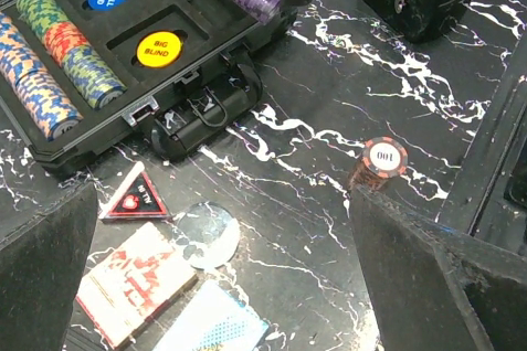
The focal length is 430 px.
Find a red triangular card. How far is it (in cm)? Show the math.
Position in the image: (137, 200)
Edges: (133, 168), (135, 219)
Apparent size = sqrt((135 - 133)^2 + (219 - 168)^2) = 51 px
Real size: about 5.3 cm
Distance = focal length * real size / apparent size = 430 * 5.3 / 51 = 44.7 cm
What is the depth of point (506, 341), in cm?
6.8
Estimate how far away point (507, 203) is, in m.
0.432
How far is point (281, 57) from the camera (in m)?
0.513
